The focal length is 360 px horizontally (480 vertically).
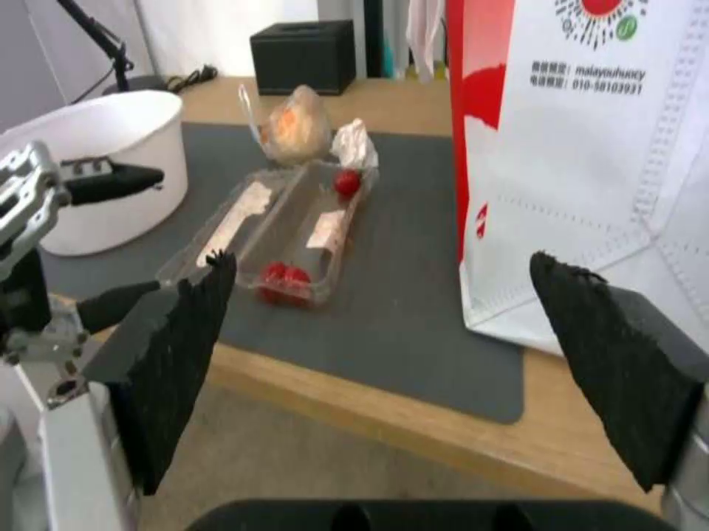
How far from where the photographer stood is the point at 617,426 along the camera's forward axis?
0.089 meters

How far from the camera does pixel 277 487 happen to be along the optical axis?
1035 mm

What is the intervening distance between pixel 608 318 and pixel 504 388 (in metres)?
0.197

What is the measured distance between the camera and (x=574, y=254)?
0.241 meters

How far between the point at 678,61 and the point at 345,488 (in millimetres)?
1026

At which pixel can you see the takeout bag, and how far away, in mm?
(575, 163), 224 mm

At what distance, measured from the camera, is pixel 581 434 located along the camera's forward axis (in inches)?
9.75

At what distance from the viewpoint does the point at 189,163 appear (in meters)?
0.595

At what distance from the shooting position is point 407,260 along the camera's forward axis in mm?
382

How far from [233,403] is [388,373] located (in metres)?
1.070

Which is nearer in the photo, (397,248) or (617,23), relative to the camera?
(617,23)

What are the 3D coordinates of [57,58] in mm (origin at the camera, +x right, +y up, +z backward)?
(-942, 492, -1124)

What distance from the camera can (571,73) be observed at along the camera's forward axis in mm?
212

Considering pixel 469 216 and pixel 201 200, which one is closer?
pixel 469 216

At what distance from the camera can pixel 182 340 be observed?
9.1 centimetres

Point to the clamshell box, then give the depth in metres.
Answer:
[288, 220], 0.425 metres

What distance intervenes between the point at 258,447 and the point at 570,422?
1.036 m

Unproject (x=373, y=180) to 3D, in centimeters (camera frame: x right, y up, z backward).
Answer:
(2.1, 8.3, -46.1)

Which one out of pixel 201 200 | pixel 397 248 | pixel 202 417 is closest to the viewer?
pixel 397 248
